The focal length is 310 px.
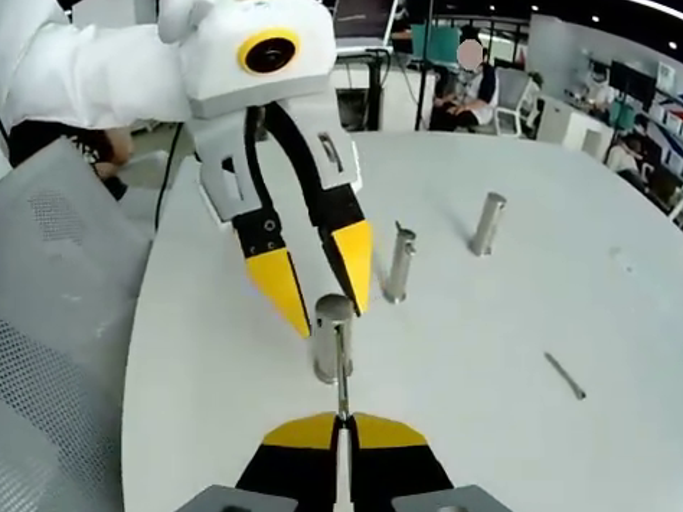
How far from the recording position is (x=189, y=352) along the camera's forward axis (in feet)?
0.635

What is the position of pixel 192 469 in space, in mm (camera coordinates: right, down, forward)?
(-86, 122, 130)

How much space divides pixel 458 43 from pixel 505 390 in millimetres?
1937

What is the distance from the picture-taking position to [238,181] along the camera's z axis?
14.3cm

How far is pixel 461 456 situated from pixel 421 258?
18.0 cm

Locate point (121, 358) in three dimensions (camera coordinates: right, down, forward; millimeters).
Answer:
(-189, 85, 202)

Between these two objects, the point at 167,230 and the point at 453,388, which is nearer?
the point at 453,388

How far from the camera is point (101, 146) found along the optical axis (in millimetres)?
760

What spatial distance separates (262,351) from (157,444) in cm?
9.9

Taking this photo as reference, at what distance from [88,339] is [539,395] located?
35.7 centimetres

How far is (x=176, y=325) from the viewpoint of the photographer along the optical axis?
21.2 centimetres

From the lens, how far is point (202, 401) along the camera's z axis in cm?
16.6

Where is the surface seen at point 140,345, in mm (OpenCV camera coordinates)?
(-157, 67, 194)

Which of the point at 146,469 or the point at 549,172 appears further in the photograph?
the point at 549,172

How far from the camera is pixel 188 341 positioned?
0.661ft

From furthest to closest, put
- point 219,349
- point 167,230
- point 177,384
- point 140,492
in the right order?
1. point 167,230
2. point 219,349
3. point 177,384
4. point 140,492

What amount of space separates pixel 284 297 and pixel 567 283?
0.964ft

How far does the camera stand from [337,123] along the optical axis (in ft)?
0.527

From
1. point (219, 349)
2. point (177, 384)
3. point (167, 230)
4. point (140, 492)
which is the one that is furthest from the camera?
point (167, 230)

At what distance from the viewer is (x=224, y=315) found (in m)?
0.223

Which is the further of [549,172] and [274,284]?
[549,172]

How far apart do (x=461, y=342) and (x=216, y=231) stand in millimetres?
262

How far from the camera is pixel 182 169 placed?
45.4cm
